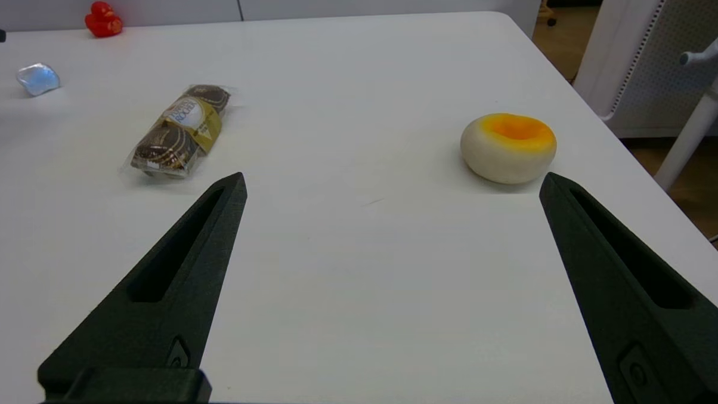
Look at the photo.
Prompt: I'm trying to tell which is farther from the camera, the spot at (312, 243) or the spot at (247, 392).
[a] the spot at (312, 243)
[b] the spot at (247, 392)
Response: a

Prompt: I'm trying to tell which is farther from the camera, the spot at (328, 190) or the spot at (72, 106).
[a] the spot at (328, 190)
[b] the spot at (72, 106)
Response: b

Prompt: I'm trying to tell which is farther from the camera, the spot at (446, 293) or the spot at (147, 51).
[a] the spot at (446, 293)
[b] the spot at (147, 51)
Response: b

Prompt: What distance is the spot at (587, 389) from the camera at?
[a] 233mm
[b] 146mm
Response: a

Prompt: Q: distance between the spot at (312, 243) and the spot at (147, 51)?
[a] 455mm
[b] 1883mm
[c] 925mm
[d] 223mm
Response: a

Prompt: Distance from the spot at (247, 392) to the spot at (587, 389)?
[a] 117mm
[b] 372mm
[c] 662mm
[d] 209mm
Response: d

